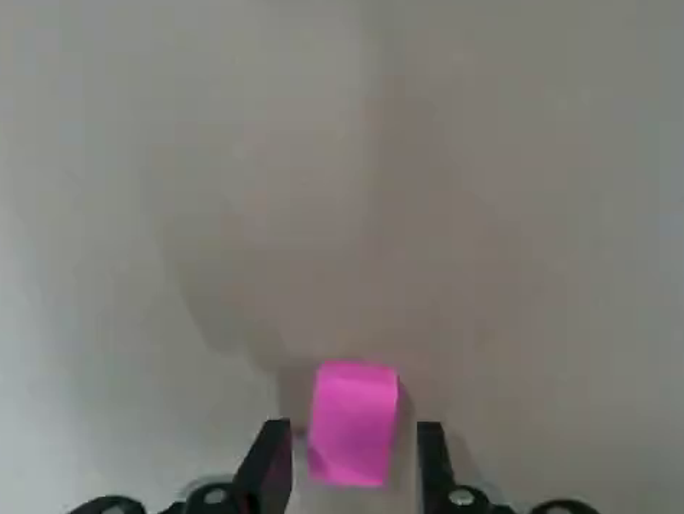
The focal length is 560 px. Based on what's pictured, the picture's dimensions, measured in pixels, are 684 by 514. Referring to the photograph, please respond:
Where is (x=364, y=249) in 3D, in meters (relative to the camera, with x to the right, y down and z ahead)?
(0.007, -0.002, 0.160)

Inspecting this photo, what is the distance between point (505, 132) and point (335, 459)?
10.3cm

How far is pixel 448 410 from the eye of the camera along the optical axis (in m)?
0.17

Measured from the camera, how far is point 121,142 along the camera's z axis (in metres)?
0.16

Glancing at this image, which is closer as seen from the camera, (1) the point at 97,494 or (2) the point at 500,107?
(2) the point at 500,107

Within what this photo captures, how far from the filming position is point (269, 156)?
0.16 m

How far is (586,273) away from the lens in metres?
0.16

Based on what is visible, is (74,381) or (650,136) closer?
(650,136)

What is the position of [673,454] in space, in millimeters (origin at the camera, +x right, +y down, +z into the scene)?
(104, 62, 166)

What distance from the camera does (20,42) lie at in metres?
0.15

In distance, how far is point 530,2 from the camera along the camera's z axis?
0.472 ft

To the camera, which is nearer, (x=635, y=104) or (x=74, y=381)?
(x=635, y=104)

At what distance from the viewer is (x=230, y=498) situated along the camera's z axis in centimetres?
10.9

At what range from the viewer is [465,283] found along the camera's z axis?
160mm

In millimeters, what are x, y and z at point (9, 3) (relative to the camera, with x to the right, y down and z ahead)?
(-86, -66, 153)

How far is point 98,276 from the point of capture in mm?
166

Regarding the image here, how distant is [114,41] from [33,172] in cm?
4.3

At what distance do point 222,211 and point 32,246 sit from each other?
2.19 inches

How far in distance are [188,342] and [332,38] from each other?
9.5cm

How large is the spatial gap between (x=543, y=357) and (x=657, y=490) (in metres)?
0.06

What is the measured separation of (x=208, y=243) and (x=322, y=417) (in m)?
0.06
